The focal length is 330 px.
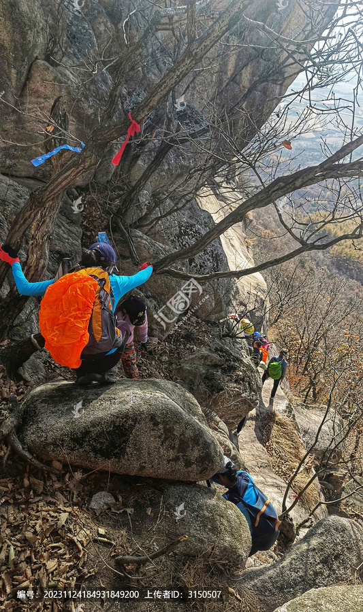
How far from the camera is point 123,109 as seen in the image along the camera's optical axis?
7992 mm

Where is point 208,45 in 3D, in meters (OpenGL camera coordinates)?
(0.30, 2.84, -3.61)

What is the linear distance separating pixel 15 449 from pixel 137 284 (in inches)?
85.0

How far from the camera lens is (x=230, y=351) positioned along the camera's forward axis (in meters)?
8.27

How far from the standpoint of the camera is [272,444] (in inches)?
394

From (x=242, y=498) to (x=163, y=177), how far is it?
756cm

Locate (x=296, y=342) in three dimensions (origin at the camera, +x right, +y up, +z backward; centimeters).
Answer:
(563, -178, -1623)

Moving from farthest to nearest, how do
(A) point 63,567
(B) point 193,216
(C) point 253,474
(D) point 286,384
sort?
1. (D) point 286,384
2. (B) point 193,216
3. (C) point 253,474
4. (A) point 63,567

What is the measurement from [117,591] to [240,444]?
6.84 meters

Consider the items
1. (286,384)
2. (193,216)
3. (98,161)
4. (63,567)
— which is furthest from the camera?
(286,384)

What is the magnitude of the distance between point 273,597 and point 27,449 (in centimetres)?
322

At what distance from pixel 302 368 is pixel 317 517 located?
9.55 metres

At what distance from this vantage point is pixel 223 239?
15.9 meters

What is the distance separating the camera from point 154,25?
16.7 ft

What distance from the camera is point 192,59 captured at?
3689mm

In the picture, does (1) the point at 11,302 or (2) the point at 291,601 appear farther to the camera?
(1) the point at 11,302

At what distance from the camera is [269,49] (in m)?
12.7

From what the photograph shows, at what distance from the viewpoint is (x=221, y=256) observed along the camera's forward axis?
969 centimetres

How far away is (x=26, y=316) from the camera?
4.78m

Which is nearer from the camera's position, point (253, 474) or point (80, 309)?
point (80, 309)

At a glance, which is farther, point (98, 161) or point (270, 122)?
point (270, 122)

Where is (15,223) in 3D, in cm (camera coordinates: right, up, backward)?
(-208, 103, -414)

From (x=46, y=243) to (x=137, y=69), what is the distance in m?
6.20
